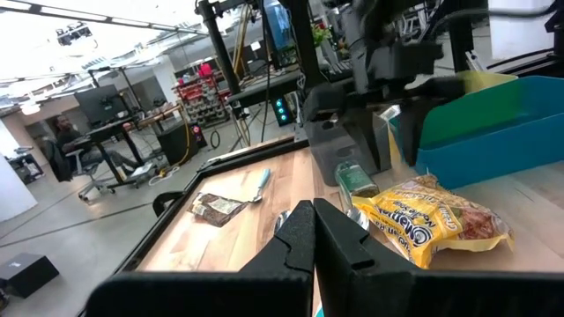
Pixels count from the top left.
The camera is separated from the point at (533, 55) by 0.751 m.
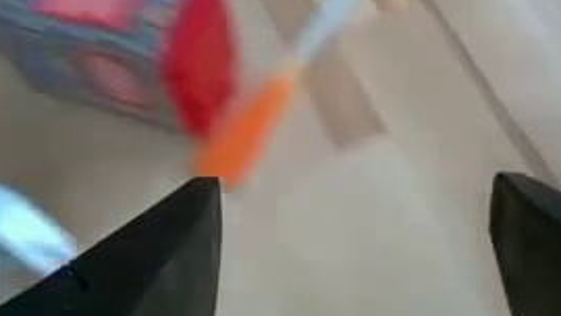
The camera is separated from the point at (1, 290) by 0.232 m.
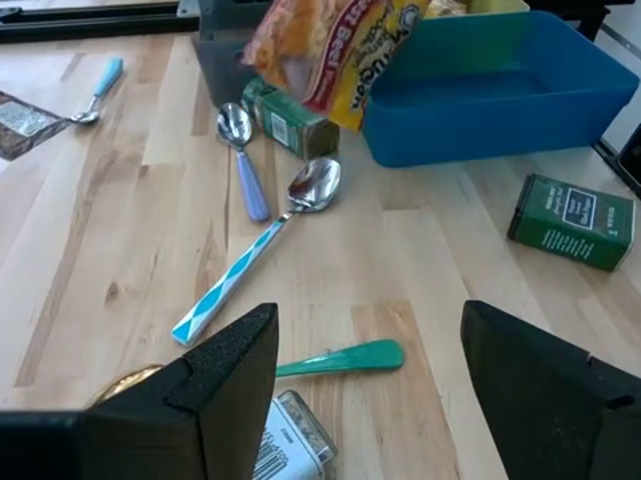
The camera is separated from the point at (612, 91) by 0.375 m.
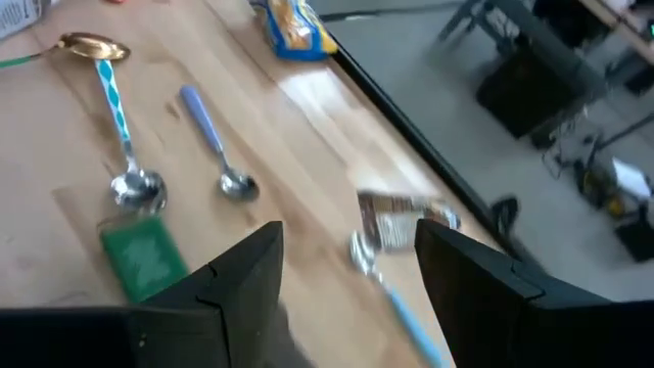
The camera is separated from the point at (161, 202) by 0.302 m.
